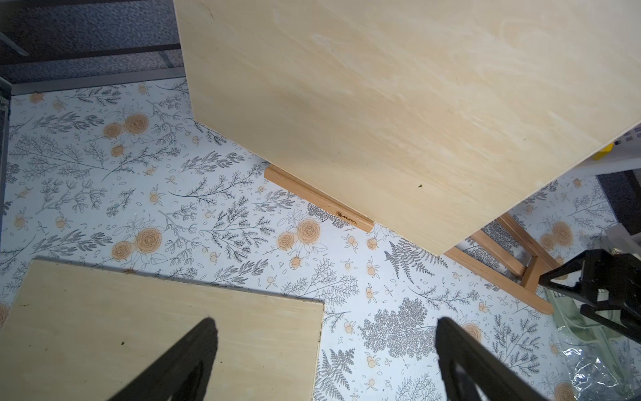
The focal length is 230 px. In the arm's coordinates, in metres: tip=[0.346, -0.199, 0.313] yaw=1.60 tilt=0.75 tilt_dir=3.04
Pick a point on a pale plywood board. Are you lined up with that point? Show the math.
Pale plywood board: pixel (399, 104)
Spot straight below the gripper: (303, 281)
Offset right in the picture: about 0.090 m
Offset up in the picture: about 0.175 m
Picture right, in the arm's axes = (cos(yaw), sin(yaw)) = (cos(1.60), sin(1.60)) = (-0.029, 1.000)
Picture up, in the arm's axes = (-sin(yaw), cos(yaw)) = (-1.000, -0.029)
Move = offset right * picture right + offset up * picture up = 0.090 * (-0.029, 1.000) + 0.175 * (-1.000, -0.029) = (-0.178, 0.085) m
Target = tip + move = (0.346, -0.199) + (-0.178, 0.085) = (0.168, -0.114) m
Length of the move = sqrt((-0.178)^2 + 0.085^2) = 0.197 m
Lined up (within 0.02 m)? 0.197 >= 0.02, so no
